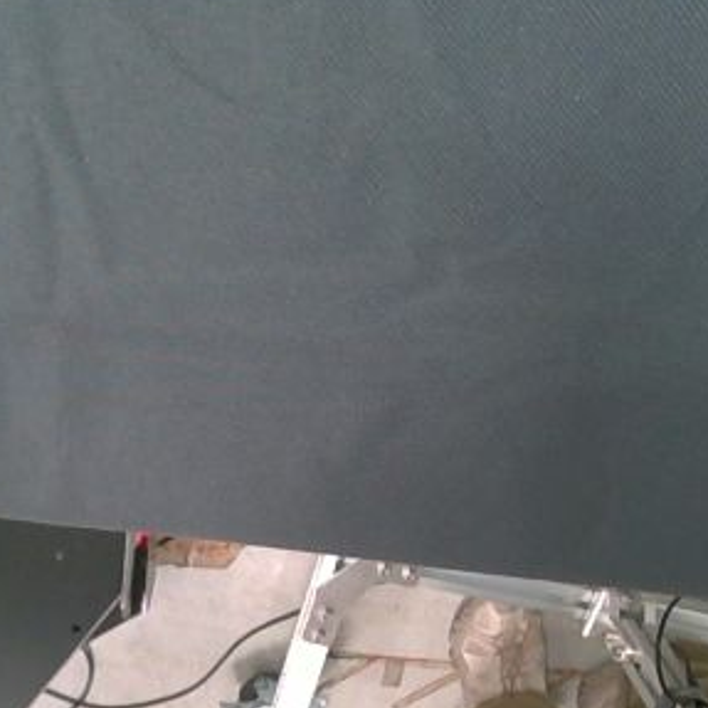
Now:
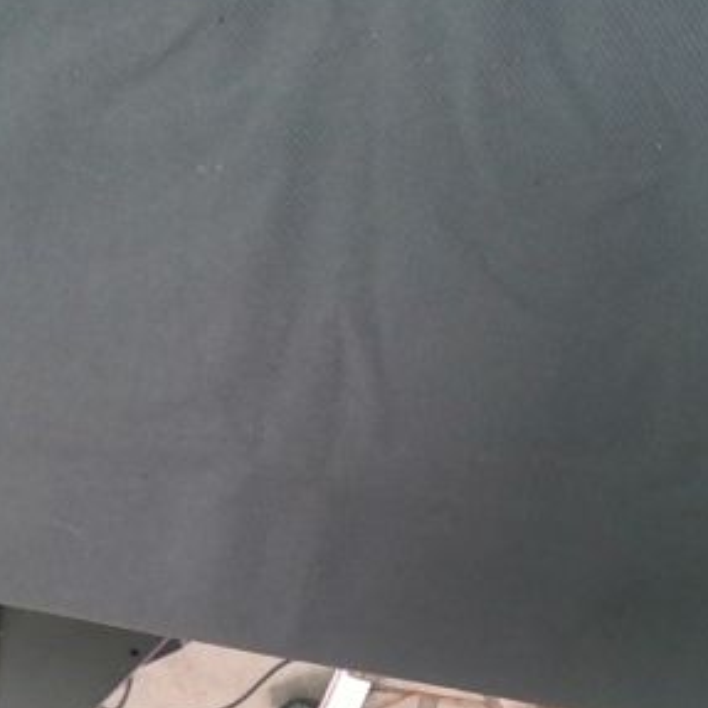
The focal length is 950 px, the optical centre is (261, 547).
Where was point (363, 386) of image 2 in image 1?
[75, 204]
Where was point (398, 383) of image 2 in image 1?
[110, 198]
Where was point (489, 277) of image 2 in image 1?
[183, 69]
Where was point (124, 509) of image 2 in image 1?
out of view
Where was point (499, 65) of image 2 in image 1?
out of view
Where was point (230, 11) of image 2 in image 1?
out of view
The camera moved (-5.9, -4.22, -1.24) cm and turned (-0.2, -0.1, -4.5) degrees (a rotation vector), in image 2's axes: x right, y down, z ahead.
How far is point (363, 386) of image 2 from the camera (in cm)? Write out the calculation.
Match in image 1: (75, 204)
Lens distortion: small
With the camera's turn undone = (75, 204) rotated by (0.2, 0.1, 4.5) degrees = (104, 187)
Shift in x = 104 - 363 = -259 px
Pixels from centre = 104 - 261 = -157 px
Depth = (focal length * move right - pixels from centre * move ahead) / shift = (950 * (-5.9) - (-157) * (-1.24)) / (-259) = (-5605 - 194.68) / (-259) = -5799.68 / (-259) = 22.4 cm
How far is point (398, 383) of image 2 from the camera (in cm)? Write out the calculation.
Match in image 1: (110, 198)
Lens distortion: small
With the camera's turn undone = (110, 198) rotated by (0.2, 0.1, 4.5) degrees = (140, 184)
Shift in x = 140 - 398 = -258 px
Pixels from centre = 140 - 261 = -121 px
Depth = (focal length * move right - pixels from centre * move ahead) / shift = (950 * (-5.9) - (-121) * (-1.24)) / (-258) = (-5605 - 150.04) / (-258) = -5755.04 / (-258) = 22.3 cm
